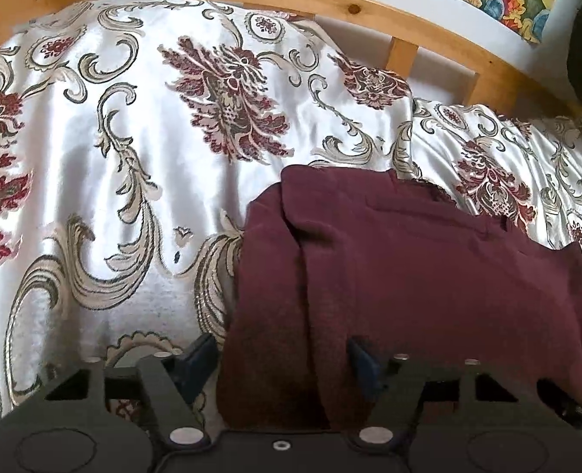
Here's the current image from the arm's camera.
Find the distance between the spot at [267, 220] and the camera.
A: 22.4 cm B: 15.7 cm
A
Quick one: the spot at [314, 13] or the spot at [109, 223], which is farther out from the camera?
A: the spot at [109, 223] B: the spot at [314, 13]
B
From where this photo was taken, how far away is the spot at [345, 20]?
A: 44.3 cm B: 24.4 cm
A
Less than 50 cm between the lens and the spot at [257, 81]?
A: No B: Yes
B
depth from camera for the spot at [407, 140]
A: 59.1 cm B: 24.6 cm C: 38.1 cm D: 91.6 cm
C
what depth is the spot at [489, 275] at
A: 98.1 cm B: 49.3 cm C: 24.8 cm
C
